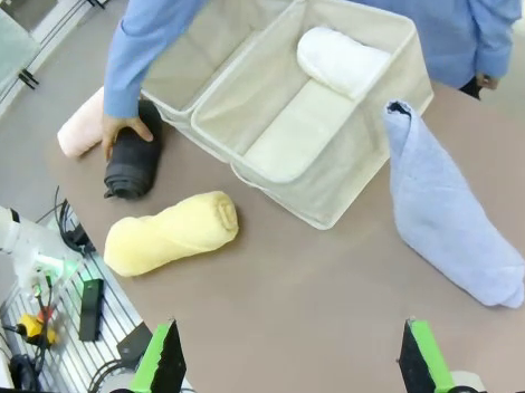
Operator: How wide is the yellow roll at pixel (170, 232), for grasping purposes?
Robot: 8.0cm
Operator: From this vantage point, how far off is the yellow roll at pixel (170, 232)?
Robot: 58.6cm
